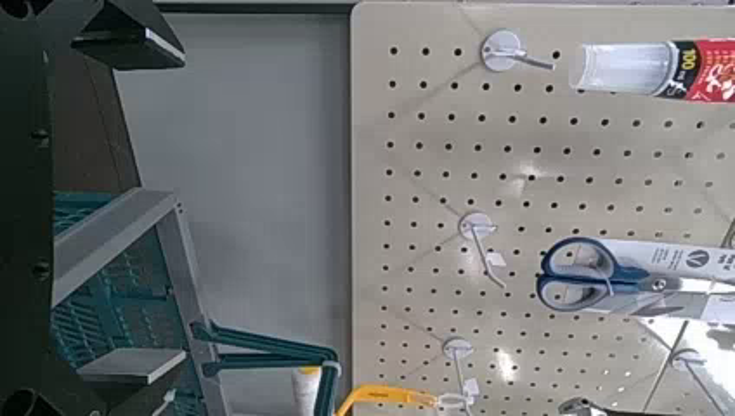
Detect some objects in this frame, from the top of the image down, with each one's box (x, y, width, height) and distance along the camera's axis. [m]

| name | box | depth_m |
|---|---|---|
| beige pegboard | [352, 2, 383, 414] | 0.374 |
| white metal hook | [480, 29, 75, 42] | 0.330 |
| clear plastic tube | [569, 38, 166, 64] | 0.239 |
| teal wire basket | [50, 192, 158, 224] | 0.305 |
| white metal hook | [459, 211, 47, 78] | 0.402 |
| blue-handled scissors | [537, 237, 198, 75] | 0.322 |
| yellow plastic tool | [335, 385, 104, 31] | 0.420 |

